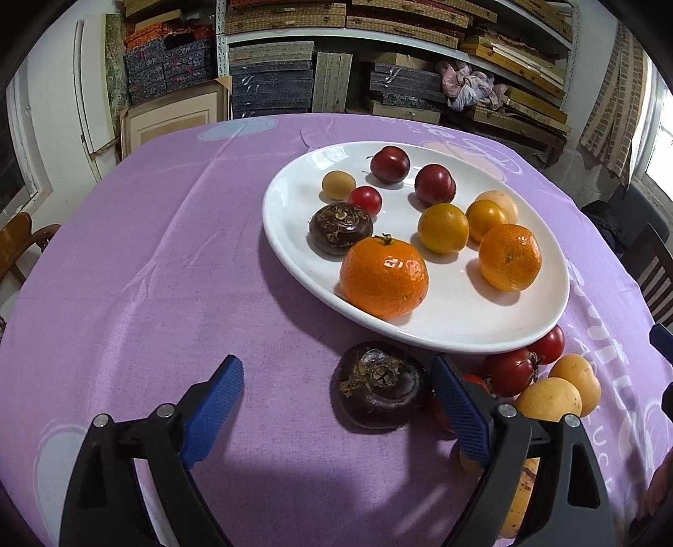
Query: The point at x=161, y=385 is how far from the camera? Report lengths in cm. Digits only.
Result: 11.7
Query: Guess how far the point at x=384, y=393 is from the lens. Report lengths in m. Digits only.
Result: 0.108
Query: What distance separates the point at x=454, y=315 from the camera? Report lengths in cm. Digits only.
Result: 15.2
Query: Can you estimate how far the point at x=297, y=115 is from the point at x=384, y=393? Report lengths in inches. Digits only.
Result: 22.0
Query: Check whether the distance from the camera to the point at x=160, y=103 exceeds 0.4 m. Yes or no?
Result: Yes.
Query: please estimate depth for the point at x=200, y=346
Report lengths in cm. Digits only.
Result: 13.6
